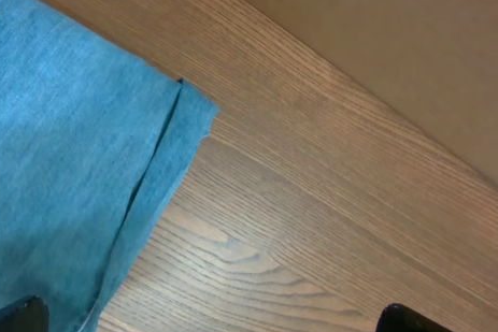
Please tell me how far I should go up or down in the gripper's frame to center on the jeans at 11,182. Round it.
Down 2 in

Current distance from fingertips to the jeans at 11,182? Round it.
Roughly 10 in

